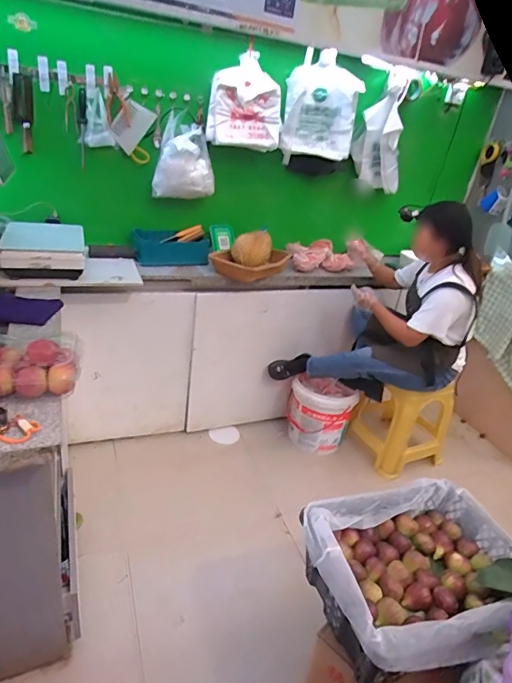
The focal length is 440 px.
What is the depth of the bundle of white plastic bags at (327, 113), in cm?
142.6
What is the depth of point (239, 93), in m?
1.331
